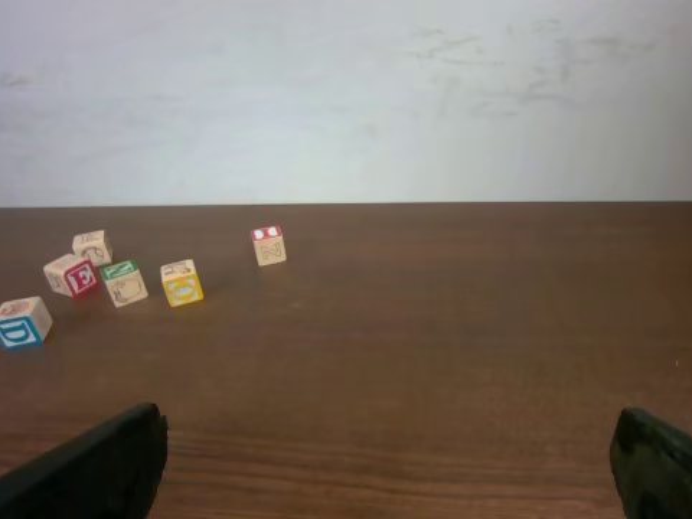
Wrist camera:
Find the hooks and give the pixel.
hooks not visible

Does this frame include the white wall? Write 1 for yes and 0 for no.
1

